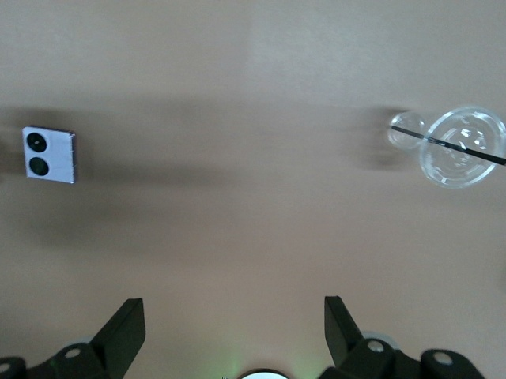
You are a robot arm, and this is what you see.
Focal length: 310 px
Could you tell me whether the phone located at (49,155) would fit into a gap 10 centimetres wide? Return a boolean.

True

